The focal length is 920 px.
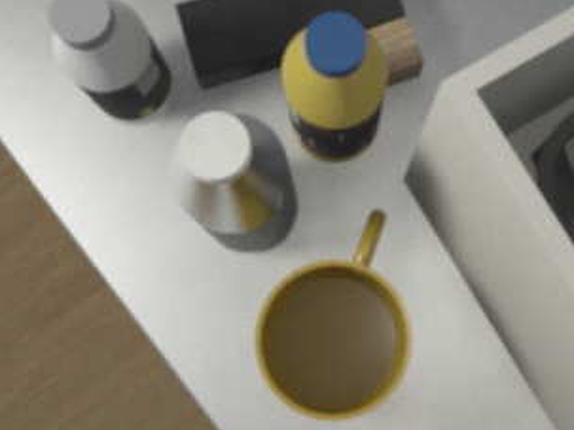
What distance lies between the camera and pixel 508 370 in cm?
56.3

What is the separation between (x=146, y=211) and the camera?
23.18 inches

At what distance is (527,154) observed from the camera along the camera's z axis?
0.58 meters

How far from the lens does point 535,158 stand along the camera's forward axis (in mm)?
568

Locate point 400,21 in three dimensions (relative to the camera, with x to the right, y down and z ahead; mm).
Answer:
(71, -121, 566)

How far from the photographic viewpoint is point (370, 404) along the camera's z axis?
0.48 meters

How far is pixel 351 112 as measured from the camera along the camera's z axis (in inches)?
18.73

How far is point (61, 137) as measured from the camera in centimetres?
59.8

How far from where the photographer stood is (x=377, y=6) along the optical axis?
1.866 ft

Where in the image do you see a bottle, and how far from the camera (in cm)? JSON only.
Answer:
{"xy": [110, 55], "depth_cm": 48.9}
